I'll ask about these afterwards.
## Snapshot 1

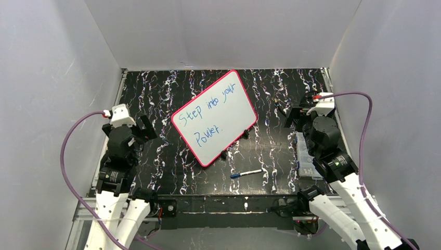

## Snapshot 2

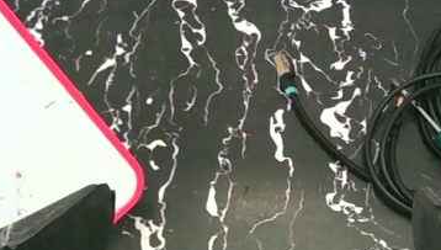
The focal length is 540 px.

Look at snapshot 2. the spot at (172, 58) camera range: 53 cm
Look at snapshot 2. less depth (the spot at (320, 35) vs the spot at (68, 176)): The spot at (68, 176)
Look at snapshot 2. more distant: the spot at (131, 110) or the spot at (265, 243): The spot at (131, 110)
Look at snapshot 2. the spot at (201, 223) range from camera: 44 cm
